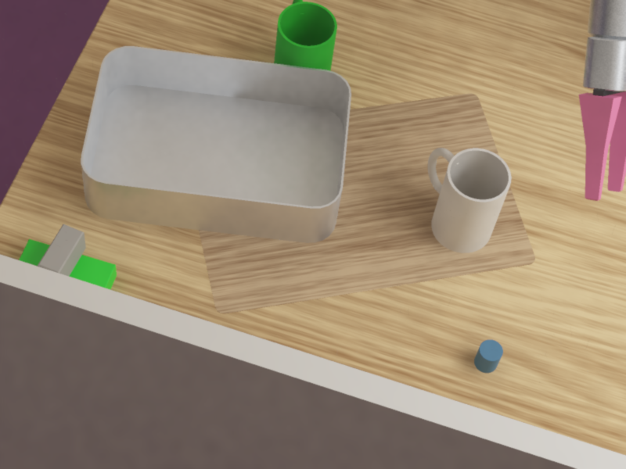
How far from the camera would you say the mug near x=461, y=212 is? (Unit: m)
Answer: That's 1.52 m.
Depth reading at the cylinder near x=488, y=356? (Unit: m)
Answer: Depth: 1.49 m.
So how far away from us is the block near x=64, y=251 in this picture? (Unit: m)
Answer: Around 1.47 m.
